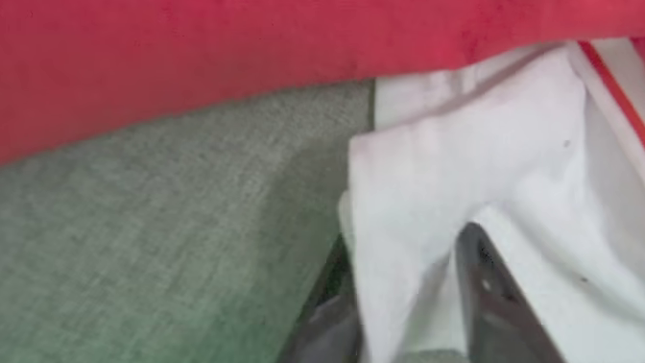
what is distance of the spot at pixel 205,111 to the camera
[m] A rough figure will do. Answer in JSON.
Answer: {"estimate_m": 0.11}
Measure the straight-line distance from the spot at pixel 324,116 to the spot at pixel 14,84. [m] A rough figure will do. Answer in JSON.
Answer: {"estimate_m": 0.06}
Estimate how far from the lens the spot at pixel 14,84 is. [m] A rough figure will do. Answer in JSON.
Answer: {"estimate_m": 0.10}
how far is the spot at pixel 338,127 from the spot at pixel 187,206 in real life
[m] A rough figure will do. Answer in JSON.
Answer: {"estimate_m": 0.04}
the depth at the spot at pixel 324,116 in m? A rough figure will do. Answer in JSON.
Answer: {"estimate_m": 0.12}
